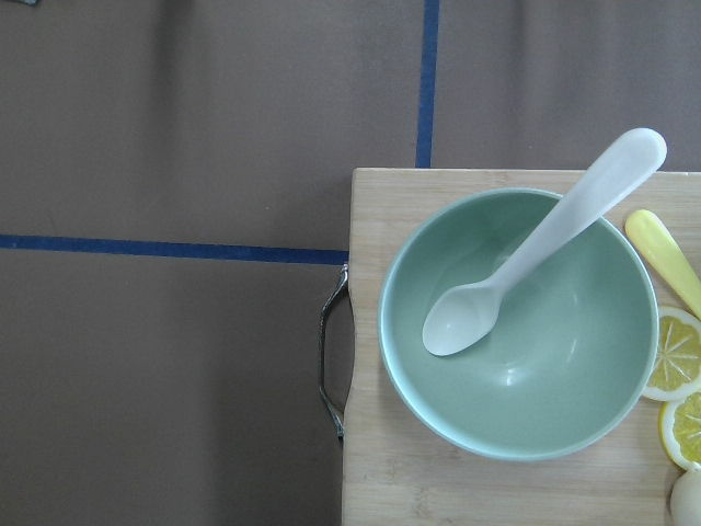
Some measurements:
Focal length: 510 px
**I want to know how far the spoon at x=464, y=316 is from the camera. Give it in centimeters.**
About 29.1 cm.

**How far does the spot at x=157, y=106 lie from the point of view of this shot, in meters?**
About 0.360 m.

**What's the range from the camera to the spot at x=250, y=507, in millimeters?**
About 349 mm.

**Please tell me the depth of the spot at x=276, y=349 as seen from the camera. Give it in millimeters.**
About 350 mm.

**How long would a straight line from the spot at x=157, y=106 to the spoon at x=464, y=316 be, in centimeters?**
About 25.7 cm.

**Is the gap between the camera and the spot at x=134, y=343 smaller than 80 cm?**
Yes.

